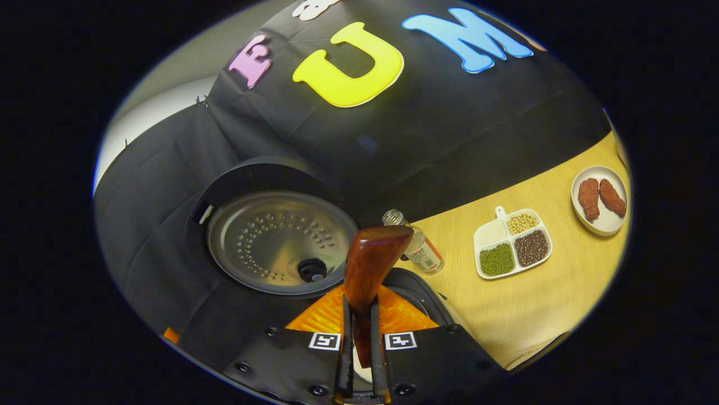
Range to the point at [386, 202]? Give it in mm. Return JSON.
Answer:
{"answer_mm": 627}
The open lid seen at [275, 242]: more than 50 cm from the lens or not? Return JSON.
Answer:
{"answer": false}
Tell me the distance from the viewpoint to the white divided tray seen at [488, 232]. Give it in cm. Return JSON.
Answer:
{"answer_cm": 33.7}
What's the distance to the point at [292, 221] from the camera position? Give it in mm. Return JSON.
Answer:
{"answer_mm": 179}
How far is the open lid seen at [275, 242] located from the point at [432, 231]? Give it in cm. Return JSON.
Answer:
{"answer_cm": 45.4}
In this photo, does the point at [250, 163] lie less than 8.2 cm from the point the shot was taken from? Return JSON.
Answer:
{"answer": false}
